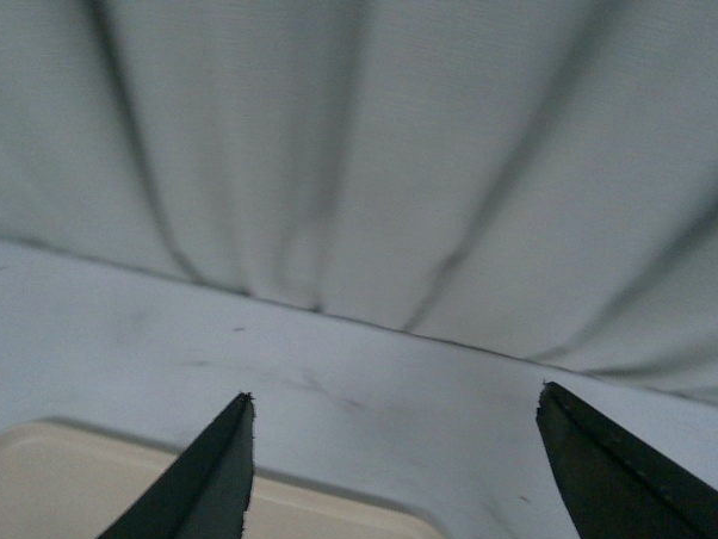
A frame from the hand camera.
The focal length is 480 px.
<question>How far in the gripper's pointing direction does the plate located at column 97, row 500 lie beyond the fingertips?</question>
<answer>I'd say 0.109 metres.</answer>
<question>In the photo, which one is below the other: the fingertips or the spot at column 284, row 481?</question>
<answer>In the photo, the spot at column 284, row 481 is below the fingertips.</answer>
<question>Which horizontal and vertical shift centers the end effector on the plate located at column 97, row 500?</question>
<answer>Just 0.154 metres left and 0.184 metres down.</answer>
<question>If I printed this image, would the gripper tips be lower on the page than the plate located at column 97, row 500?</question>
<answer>No.</answer>
